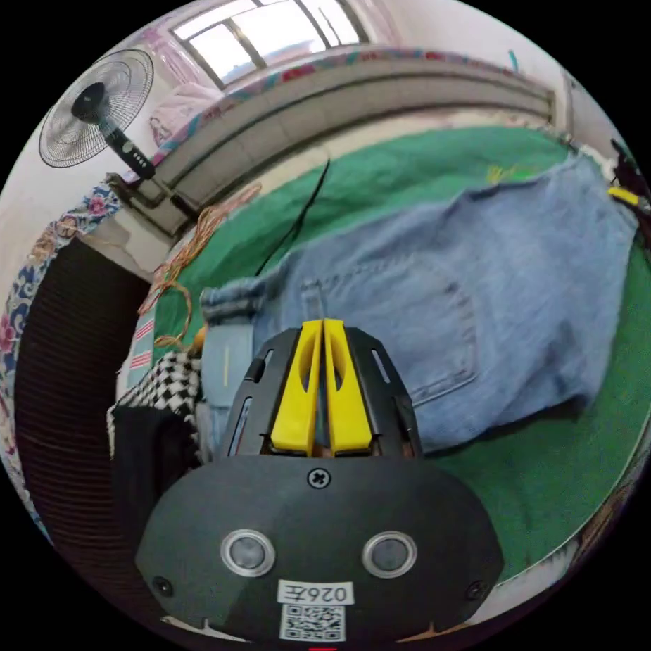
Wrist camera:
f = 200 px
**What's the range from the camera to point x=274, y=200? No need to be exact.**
37 cm

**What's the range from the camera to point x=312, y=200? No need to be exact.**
32 cm

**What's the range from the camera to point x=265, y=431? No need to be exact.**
6 cm

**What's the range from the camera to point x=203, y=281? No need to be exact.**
37 cm

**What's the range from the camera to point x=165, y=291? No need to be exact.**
43 cm

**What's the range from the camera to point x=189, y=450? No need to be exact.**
16 cm

